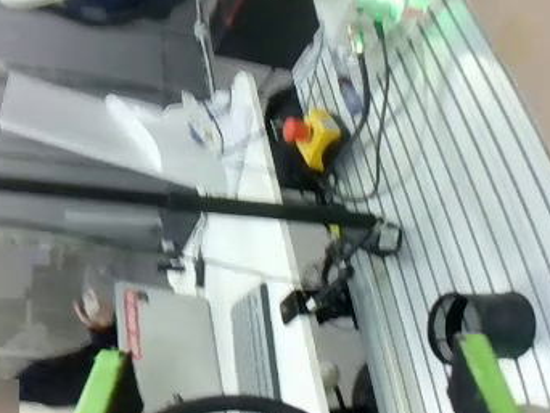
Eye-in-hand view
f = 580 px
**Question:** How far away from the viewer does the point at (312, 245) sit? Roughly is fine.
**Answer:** It's 100 centimetres away.

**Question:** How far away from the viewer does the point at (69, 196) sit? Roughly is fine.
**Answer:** It's 57 centimetres away.

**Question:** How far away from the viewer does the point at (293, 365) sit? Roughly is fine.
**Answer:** It's 88 centimetres away.

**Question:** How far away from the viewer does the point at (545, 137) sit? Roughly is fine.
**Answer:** It's 45 centimetres away.

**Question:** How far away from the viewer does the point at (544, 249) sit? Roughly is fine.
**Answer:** It's 59 centimetres away.

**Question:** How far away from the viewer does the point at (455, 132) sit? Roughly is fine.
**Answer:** It's 75 centimetres away.

